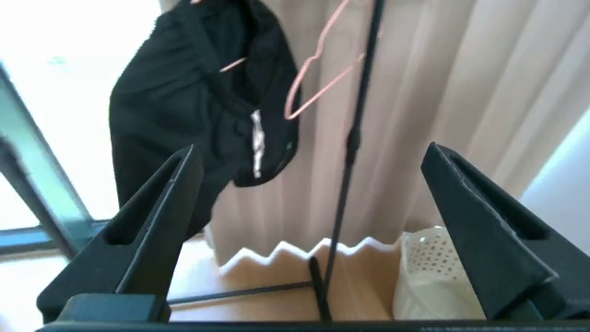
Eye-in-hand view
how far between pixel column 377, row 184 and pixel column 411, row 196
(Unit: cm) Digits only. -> 17.5
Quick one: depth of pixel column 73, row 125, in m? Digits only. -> 1.070
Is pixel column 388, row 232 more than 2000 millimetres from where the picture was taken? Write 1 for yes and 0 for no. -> 0
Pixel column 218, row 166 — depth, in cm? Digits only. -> 58.4
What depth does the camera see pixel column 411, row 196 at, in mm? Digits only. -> 1206
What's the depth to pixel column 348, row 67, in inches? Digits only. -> 32.8
